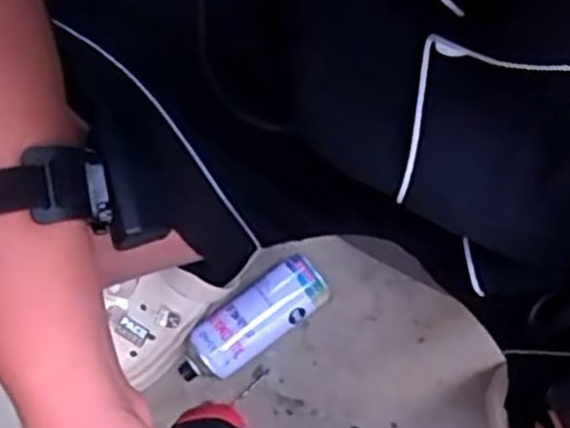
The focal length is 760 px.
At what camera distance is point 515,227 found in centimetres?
39.0

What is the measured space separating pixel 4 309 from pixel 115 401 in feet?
0.213

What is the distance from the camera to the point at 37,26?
39.3 cm

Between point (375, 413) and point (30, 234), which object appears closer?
point (30, 234)

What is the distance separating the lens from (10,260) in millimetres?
341

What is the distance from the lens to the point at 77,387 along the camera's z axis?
34.3 cm

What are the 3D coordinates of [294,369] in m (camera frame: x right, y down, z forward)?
(0.011, 0.181, 0.879)

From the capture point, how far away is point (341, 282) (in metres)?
0.905

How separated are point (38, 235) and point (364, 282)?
23.38 inches

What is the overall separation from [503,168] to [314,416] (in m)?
0.567

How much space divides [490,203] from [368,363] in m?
0.531

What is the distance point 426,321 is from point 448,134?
560 mm

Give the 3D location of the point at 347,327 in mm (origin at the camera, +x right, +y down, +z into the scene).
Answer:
(74, 134, 894)

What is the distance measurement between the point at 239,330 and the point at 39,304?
0.502 m

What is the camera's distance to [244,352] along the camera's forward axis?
2.739ft

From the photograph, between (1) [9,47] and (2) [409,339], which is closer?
(1) [9,47]

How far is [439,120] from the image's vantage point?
14.10 inches

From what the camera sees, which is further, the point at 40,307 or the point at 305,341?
the point at 305,341

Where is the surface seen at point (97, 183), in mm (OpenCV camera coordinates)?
(-97, -16, 394)

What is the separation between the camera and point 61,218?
36.1cm

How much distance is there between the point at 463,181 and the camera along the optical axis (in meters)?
0.379
